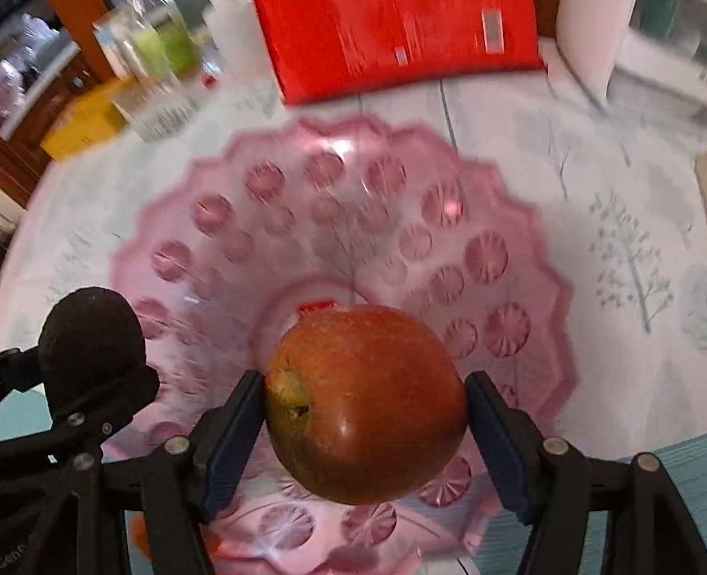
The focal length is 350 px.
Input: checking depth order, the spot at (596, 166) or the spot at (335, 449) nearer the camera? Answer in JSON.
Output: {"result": "spot at (335, 449)"}
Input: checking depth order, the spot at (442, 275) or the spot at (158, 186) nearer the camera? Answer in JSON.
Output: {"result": "spot at (442, 275)"}
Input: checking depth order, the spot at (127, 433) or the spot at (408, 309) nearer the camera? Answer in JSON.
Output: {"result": "spot at (127, 433)"}
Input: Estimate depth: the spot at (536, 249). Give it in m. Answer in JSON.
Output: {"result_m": 0.16}
